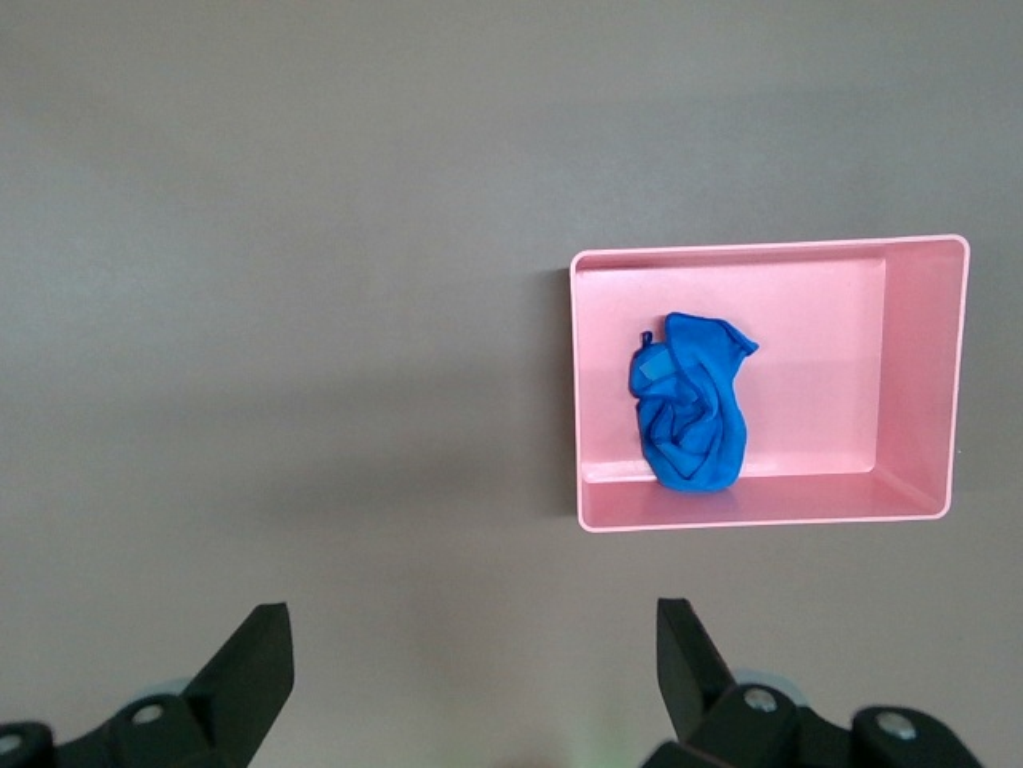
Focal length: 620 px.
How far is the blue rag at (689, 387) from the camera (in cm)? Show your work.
Physical span ~ 16.7 cm
Edge pixels: (678, 488), (698, 316)
Apparent span = sqrt((698 - 678)**2 + (488 - 316)**2) = 173 px
Distance from the camera = focal length * physical span / apparent span = 620 * 16.7 / 173 = 59.8 cm
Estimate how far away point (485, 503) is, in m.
0.638
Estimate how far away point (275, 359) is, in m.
0.618
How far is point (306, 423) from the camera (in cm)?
62.8
